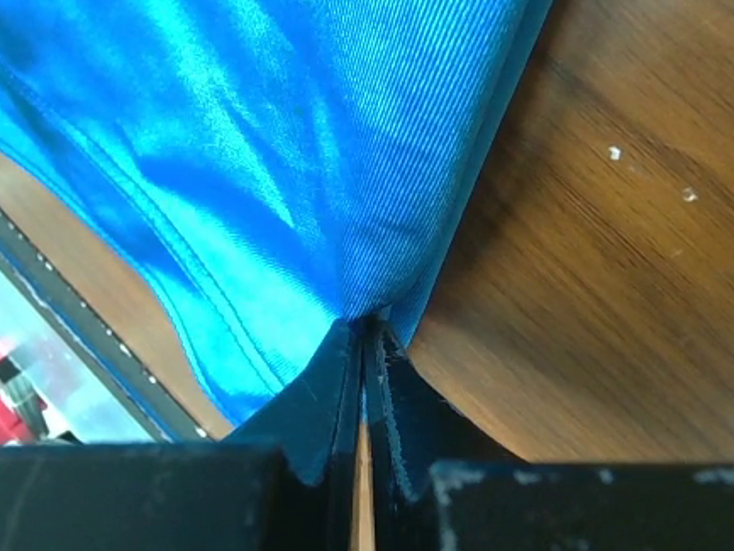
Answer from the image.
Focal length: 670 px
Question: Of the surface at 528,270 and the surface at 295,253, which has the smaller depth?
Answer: surface at 528,270

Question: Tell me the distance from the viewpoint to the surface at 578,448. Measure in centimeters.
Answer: 14.7

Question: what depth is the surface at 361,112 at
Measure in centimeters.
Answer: 11.4

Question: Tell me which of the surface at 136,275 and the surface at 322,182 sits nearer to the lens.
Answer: surface at 322,182

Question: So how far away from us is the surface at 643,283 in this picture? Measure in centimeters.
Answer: 10.7

